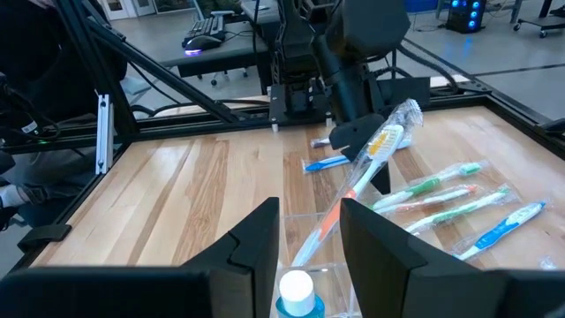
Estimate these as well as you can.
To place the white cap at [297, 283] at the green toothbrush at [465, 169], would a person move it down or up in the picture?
up
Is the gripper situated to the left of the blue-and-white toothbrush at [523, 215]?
yes
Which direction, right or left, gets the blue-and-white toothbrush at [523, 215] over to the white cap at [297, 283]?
left
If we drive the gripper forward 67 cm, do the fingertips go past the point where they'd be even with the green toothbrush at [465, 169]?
yes
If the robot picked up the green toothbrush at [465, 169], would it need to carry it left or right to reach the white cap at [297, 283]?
left
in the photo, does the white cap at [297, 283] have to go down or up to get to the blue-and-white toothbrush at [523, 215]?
up
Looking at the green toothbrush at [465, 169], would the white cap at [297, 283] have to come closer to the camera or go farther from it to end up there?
farther
